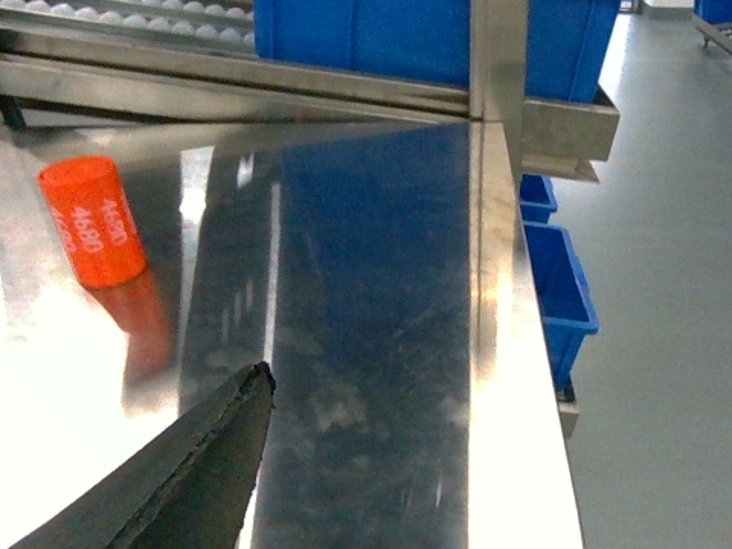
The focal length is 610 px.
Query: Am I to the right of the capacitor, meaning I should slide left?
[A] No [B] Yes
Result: B
